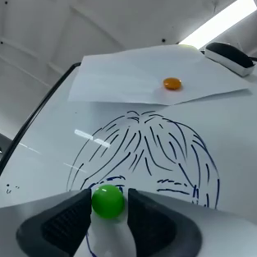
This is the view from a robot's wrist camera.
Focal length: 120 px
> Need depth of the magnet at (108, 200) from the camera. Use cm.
10.5cm
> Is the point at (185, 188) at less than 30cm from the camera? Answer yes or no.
yes
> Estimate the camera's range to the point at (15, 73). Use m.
2.433m
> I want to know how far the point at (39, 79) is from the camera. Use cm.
268.9cm
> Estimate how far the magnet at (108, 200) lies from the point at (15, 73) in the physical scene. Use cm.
419.3cm
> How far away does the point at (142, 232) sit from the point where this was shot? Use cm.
7.6cm
